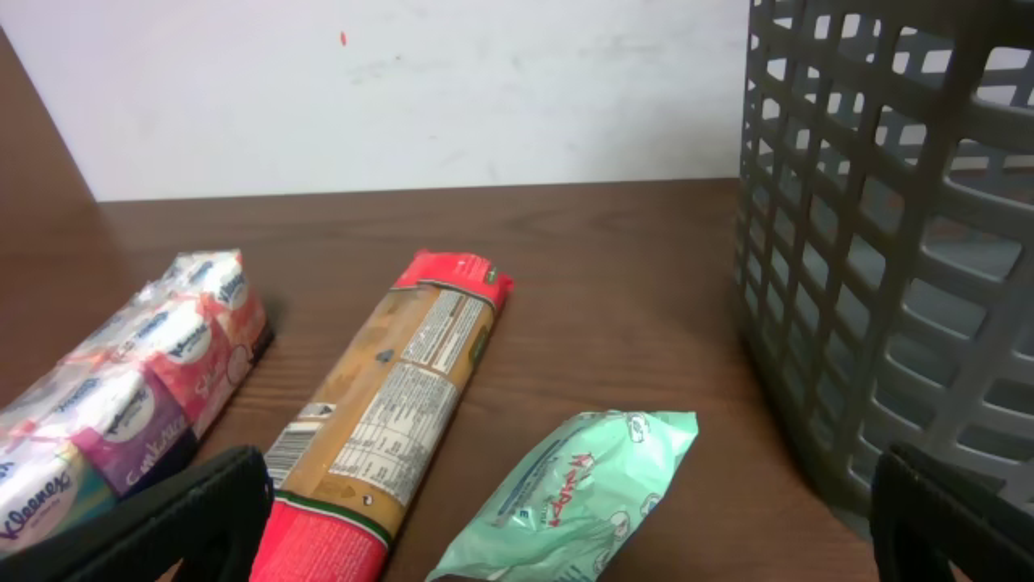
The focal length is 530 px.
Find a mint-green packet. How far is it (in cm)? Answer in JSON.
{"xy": [572, 501], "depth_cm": 22.1}
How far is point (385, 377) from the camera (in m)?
0.31
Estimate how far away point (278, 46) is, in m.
0.54
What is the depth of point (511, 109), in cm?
56.6
